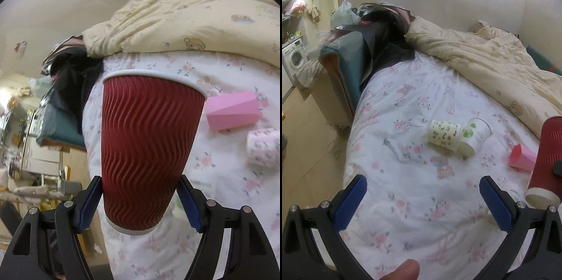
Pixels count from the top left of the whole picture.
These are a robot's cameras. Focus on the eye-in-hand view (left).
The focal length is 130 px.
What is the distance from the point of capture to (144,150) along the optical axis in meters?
0.081

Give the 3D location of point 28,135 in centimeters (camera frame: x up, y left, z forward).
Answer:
(11.4, 222.2, 195.2)

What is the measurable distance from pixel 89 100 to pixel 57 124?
198 millimetres

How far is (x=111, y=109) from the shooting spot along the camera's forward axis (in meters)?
0.083

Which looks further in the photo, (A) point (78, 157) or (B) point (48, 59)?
(A) point (78, 157)

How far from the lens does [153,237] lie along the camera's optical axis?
24.9 centimetres

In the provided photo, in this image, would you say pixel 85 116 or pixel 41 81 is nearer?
pixel 85 116

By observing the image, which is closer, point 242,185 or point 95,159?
point 242,185

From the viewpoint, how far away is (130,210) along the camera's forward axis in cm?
9.3

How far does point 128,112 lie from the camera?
0.254ft

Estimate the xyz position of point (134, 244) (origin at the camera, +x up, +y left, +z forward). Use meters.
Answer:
(-0.275, 0.014, 0.269)

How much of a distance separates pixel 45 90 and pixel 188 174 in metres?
1.165

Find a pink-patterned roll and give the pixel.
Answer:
[267, 147]

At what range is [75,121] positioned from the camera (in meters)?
0.562

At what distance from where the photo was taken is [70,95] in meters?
0.604

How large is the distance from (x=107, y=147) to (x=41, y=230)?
7.7 cm

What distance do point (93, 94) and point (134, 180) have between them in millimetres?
609

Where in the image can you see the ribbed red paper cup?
[147, 146]

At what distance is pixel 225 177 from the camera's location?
0.195 metres
